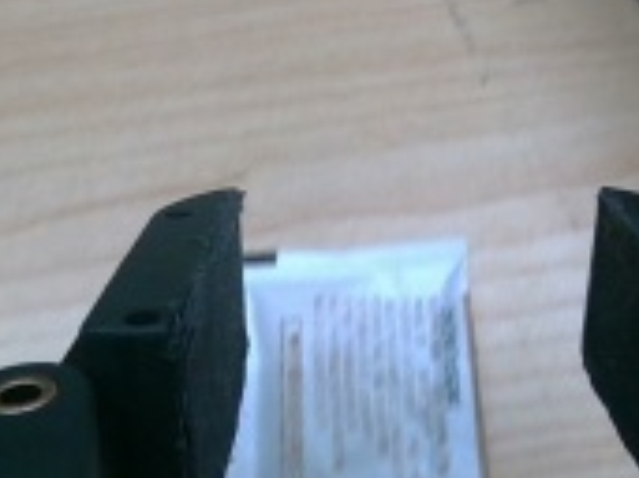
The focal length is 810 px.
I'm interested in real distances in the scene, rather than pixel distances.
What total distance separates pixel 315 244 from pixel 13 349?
6.3 cm

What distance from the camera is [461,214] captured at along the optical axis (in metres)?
0.178

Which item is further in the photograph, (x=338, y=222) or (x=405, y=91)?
(x=405, y=91)

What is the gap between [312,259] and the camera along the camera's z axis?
166 mm

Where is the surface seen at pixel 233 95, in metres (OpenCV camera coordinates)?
(-0.020, -0.034, 0.197)

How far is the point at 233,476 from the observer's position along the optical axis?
0.142 meters

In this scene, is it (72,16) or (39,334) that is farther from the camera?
(72,16)

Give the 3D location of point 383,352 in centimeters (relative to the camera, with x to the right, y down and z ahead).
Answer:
(1.2, 2.2, 15.2)

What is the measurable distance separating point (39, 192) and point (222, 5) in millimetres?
72

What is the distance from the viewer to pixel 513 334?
0.529ft

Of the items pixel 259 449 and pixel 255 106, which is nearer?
pixel 259 449

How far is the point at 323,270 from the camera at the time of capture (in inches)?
6.46

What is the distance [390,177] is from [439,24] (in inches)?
2.14

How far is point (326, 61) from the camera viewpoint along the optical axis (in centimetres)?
20.5

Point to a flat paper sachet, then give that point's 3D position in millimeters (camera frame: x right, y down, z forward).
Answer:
(368, 408), at (9, 31, 146)

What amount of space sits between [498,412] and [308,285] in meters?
0.045

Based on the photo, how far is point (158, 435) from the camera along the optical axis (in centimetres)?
7.8

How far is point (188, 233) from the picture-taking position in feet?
0.322
